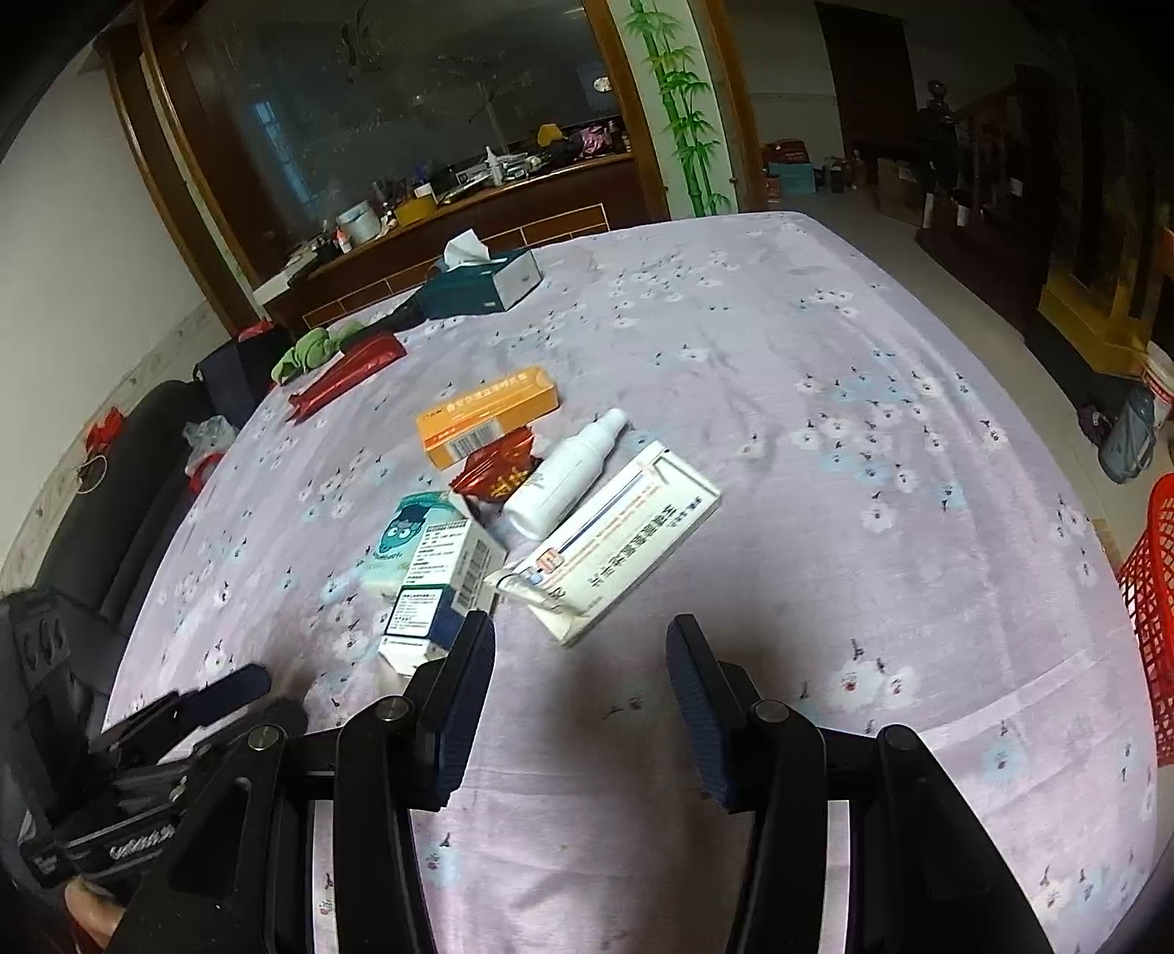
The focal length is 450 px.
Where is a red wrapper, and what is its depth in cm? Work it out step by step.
Pixel: (499, 465)
Endpoints: (465, 500), (534, 437)
Apparent span = √((534 - 465)² + (500 - 437)²) = 93 px
Real span ≈ 5.1 cm
Distance from the camera = focal length × real span / apparent span = 450 × 5.1 / 93 = 24.7 cm
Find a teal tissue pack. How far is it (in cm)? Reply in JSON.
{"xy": [400, 541], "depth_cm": 25.1}
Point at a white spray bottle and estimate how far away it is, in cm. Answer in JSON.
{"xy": [569, 471], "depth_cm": 24.9}
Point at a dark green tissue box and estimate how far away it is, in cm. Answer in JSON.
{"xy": [488, 281], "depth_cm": 46.5}
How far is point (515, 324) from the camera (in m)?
0.463
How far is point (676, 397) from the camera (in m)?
0.304
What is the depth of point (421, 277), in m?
1.019
